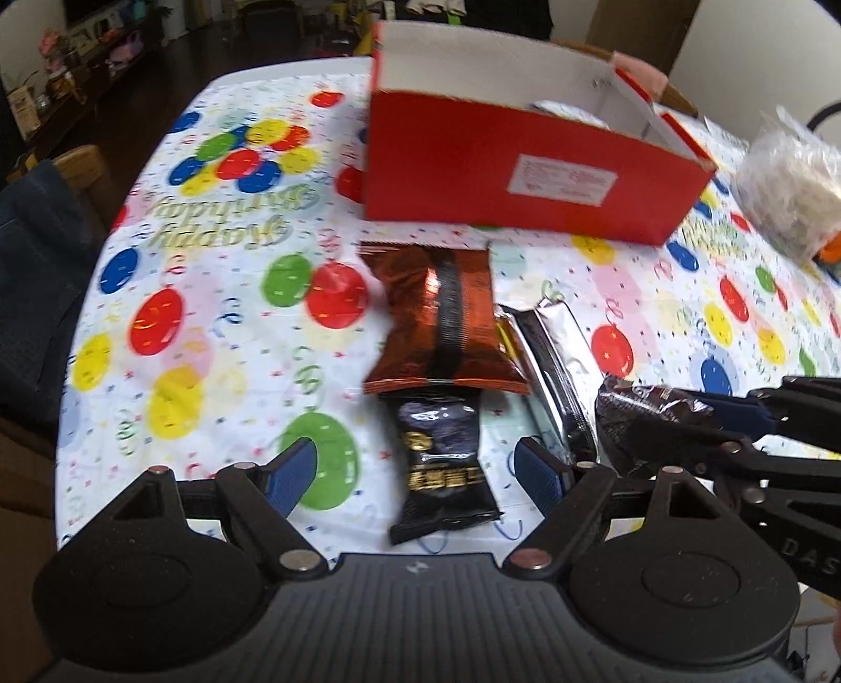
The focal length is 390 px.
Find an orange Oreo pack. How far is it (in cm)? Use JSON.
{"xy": [445, 335], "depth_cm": 18.9}
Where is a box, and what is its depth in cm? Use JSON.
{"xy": [460, 148], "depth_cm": 22.6}
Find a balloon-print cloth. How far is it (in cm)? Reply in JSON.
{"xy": [235, 321], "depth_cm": 22.9}
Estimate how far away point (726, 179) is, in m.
0.446
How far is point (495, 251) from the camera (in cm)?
28.0
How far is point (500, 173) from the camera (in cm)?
24.6
